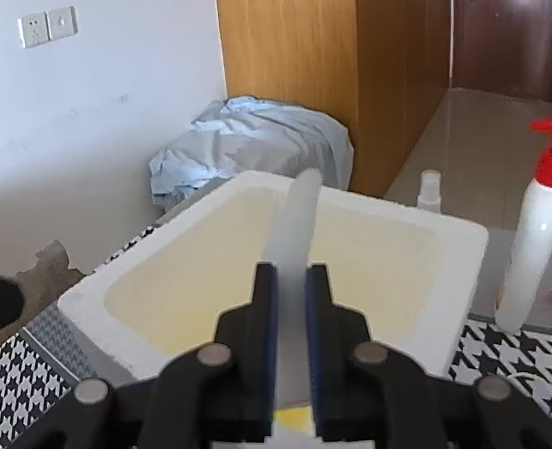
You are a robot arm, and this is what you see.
sensor-to-spot at (52, 211) distance (feet):
3.6
straight-line distance the spot at (276, 140) to the spot at (340, 25) (feet):
1.5
measured depth of the spot at (176, 135) (feet):
4.8
the spot at (265, 34) depth (feet):
4.6
the spot at (276, 140) range from camera (feet):
4.3
the spot at (340, 25) observed depth (feet):
4.1
